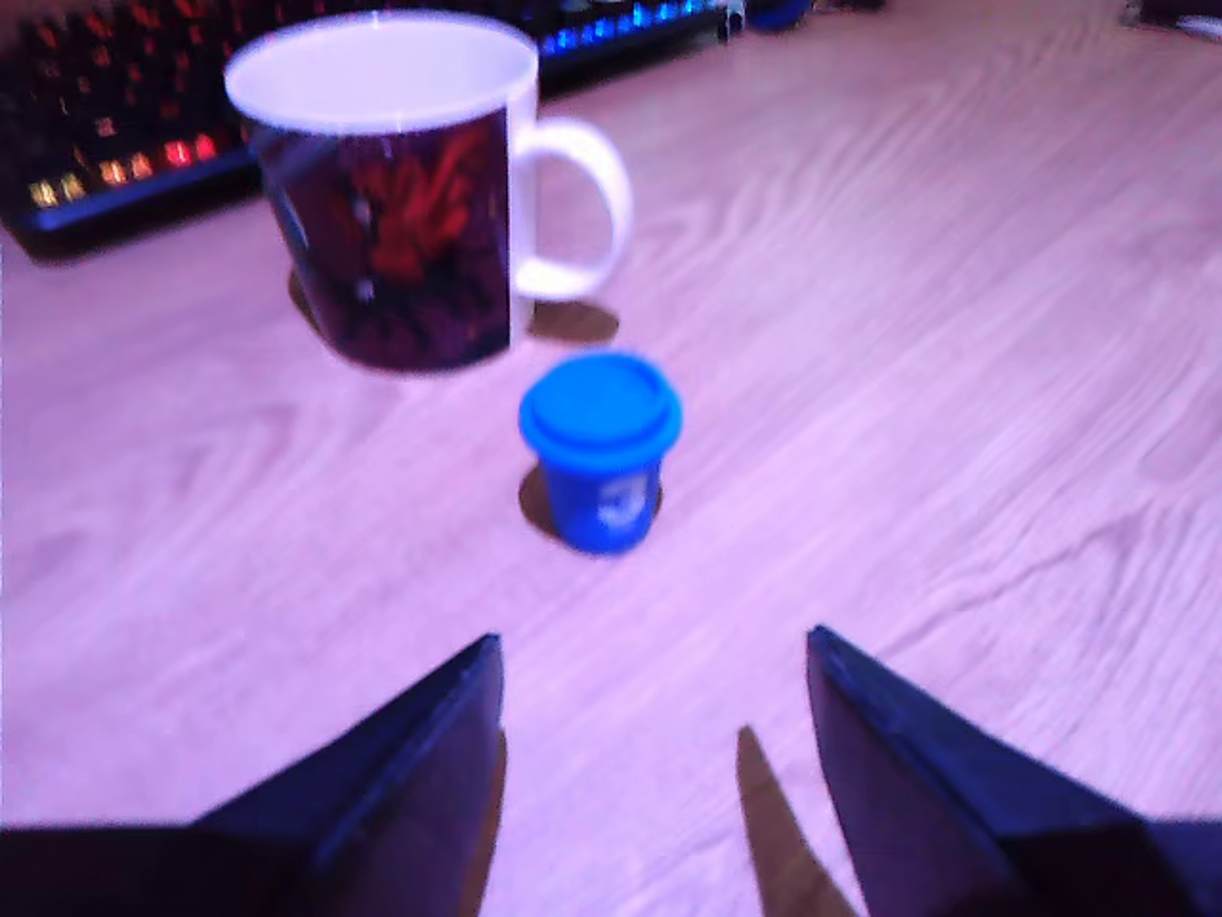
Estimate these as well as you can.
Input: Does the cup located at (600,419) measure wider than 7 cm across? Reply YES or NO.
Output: NO
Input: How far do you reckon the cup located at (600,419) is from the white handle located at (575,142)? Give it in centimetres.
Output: approx 8.5 cm
